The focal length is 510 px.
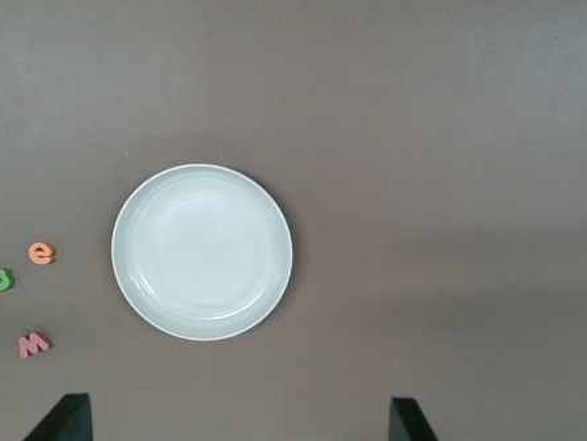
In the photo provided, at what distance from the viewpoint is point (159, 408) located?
1.995 feet

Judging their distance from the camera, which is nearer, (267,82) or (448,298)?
(267,82)

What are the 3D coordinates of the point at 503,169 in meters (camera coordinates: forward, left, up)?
(0.567, -0.233, 0.056)

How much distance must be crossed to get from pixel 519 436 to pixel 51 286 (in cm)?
58.9

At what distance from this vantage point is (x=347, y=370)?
603mm

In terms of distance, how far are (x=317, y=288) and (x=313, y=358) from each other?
87mm

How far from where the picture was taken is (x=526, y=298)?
591 mm

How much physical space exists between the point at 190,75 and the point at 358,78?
18.1 centimetres

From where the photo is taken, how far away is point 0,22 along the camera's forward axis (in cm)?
53.3

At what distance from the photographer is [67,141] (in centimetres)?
55.5

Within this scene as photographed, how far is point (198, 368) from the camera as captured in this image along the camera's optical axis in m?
0.600

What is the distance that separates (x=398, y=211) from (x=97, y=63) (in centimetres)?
36.8

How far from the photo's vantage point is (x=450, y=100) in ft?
1.819

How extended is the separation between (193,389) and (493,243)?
390mm

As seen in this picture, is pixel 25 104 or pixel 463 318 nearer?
pixel 25 104

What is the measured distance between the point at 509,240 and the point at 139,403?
0.476 meters

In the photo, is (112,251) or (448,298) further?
(448,298)

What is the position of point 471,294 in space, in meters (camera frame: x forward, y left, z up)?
(0.590, -0.205, -0.086)

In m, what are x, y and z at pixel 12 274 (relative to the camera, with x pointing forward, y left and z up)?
(0.579, 0.328, -0.064)

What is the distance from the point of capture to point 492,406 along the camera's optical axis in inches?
24.11

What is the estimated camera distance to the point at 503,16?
1.776 feet
